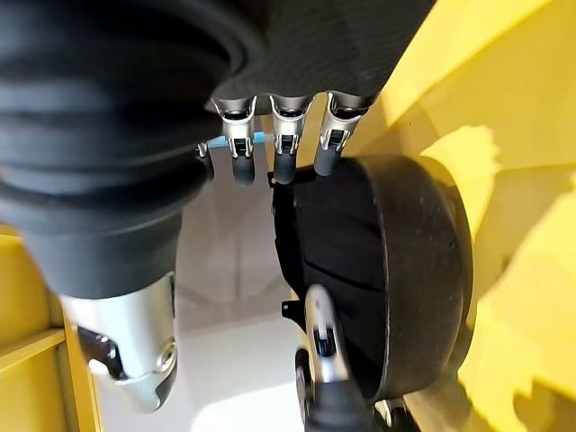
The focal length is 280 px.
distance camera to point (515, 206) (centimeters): 16.0
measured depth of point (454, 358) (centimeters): 22.6
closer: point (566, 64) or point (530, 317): point (566, 64)
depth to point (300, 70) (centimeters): 7.5
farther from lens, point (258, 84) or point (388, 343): point (388, 343)
